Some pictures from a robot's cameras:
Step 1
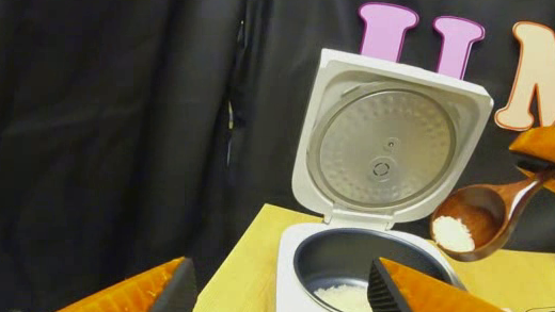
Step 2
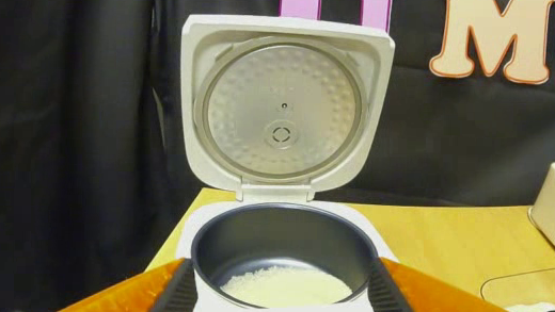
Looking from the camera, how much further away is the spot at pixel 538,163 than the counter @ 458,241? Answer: about 11.7 cm
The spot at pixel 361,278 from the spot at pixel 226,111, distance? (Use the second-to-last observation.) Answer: about 52.7 cm
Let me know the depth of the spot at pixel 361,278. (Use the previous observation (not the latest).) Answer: about 46.8 cm
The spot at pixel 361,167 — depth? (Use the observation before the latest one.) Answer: about 41.6 cm
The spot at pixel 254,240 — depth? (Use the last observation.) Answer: about 43.0 cm
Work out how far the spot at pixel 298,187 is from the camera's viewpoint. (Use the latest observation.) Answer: about 43.0 cm
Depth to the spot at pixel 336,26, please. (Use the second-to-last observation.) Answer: about 76.0 cm
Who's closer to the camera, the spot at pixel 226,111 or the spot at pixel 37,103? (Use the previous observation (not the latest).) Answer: the spot at pixel 37,103
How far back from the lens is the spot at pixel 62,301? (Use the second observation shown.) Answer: about 55.8 cm
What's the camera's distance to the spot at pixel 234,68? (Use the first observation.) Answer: about 75.8 cm
